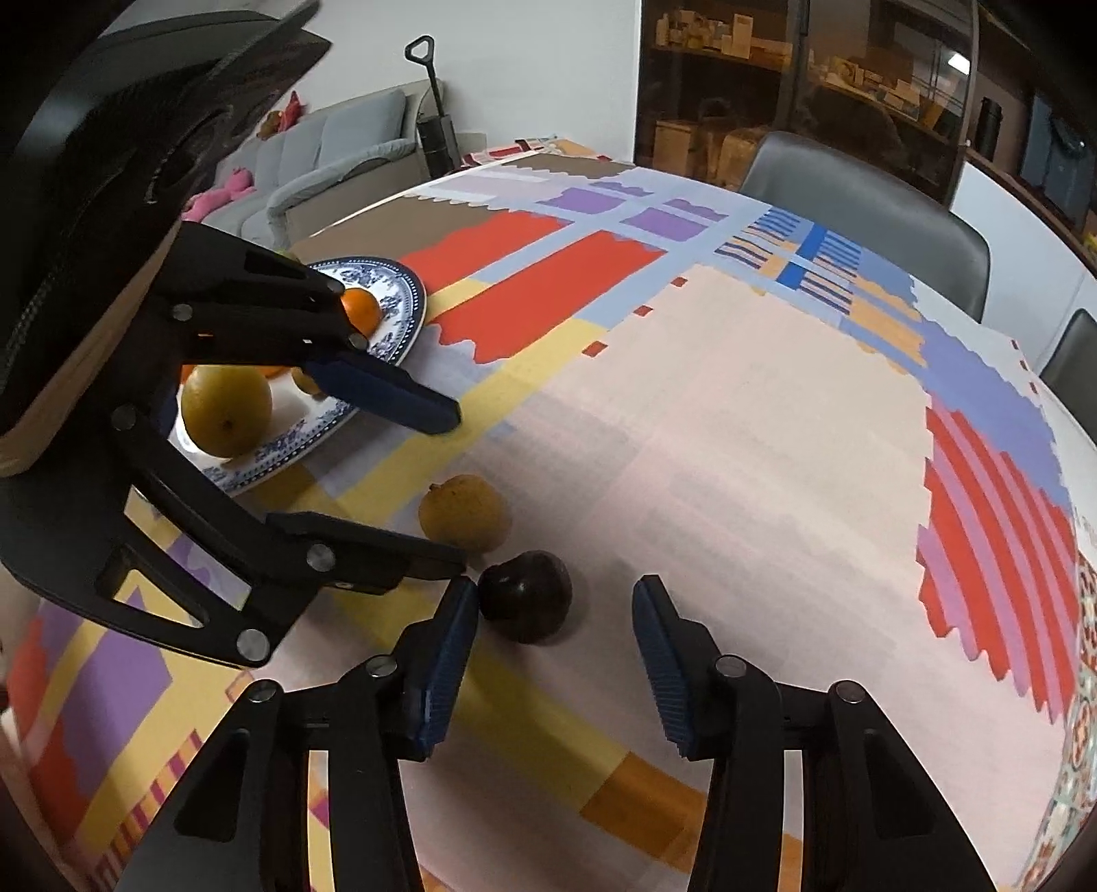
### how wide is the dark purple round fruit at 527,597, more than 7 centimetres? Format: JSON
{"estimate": false}

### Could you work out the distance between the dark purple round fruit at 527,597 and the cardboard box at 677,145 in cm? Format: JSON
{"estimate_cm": 130.7}

